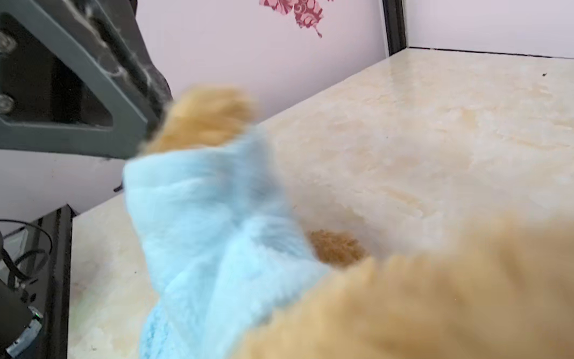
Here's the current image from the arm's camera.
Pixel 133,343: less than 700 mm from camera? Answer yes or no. yes
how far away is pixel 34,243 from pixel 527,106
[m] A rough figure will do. 0.69 m
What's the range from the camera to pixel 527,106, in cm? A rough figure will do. 44 cm
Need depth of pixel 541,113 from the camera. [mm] 418 mm
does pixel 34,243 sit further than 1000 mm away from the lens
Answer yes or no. no
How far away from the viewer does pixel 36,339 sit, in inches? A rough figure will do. 13 in
